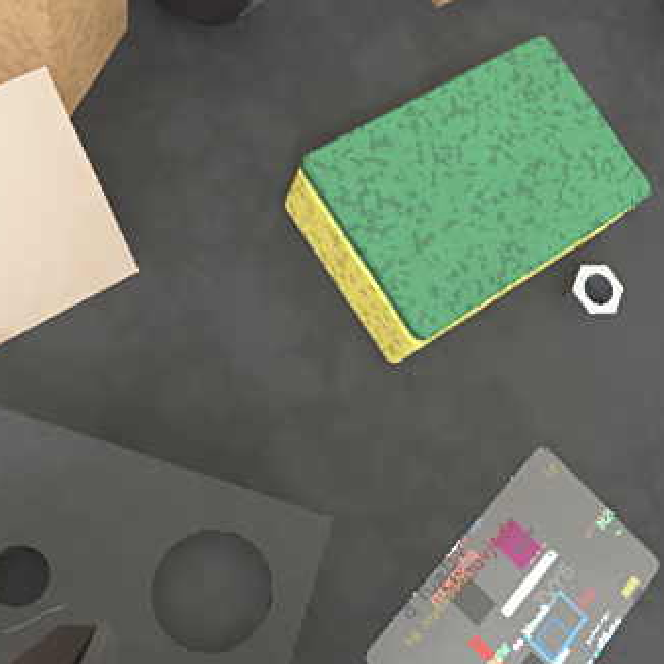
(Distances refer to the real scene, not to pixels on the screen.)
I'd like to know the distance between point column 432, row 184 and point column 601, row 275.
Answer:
2.8 in
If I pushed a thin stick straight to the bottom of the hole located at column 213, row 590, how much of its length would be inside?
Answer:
0.2 in
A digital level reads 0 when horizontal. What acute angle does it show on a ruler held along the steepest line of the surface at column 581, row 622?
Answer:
0 degrees
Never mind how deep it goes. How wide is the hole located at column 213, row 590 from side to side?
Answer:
1.0 in
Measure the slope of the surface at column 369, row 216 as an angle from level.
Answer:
0 degrees
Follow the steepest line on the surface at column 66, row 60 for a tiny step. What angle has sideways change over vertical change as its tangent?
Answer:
0 degrees
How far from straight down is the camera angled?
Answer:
21 degrees
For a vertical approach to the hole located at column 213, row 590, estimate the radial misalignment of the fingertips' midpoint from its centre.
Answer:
1.1 in
